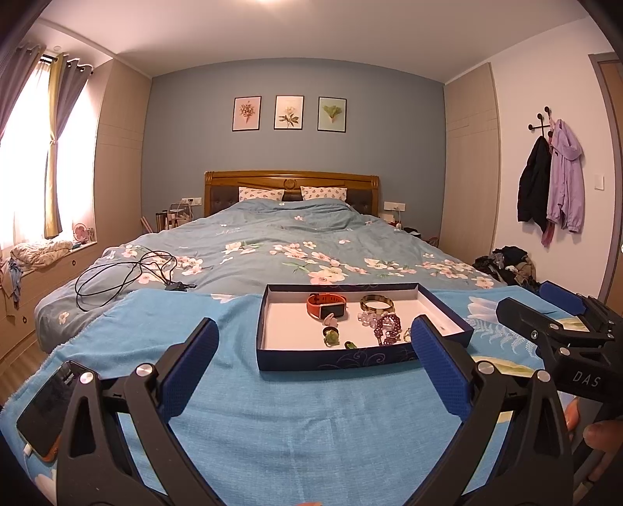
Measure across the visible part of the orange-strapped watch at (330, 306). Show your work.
Actual size ≈ 6.2 cm
Endpoints: (306, 306), (345, 306)
Size in pixels = 345 − 306 = 39 px
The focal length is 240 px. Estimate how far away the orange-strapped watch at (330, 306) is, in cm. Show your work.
Distance from the camera = focal length × actual size ÷ size in pixels = 240 × 6.2 ÷ 39 = 38.2 cm
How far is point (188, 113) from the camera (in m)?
2.10
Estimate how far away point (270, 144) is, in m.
2.26
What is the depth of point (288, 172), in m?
2.32
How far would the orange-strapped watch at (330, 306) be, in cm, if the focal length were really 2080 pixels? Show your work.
Distance from the camera = focal length × actual size ÷ size in pixels = 2080 × 6.2 ÷ 39 = 330.7 cm
